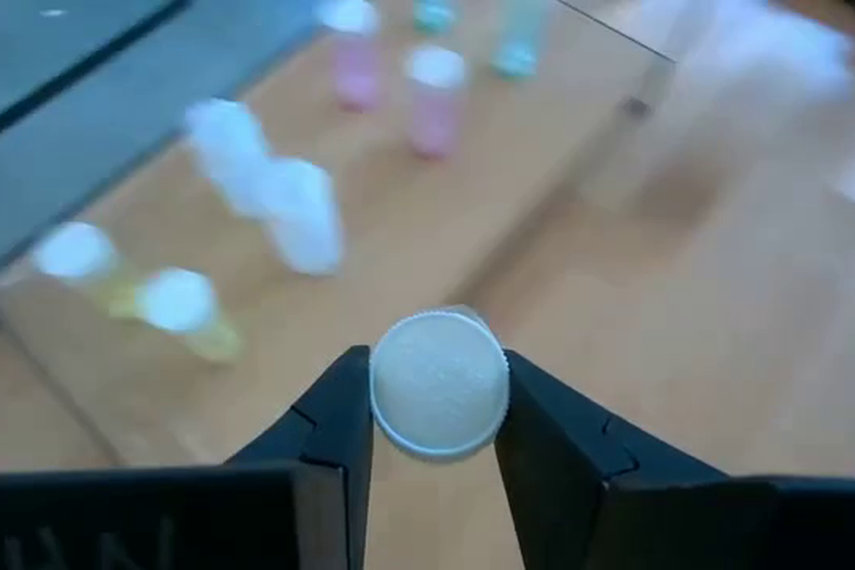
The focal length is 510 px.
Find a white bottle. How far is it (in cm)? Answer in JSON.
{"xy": [437, 385], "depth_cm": 9.3}
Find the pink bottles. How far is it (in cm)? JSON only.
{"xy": [433, 97], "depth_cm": 26.3}
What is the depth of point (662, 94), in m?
0.391
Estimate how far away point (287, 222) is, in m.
0.235
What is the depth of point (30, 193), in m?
1.347
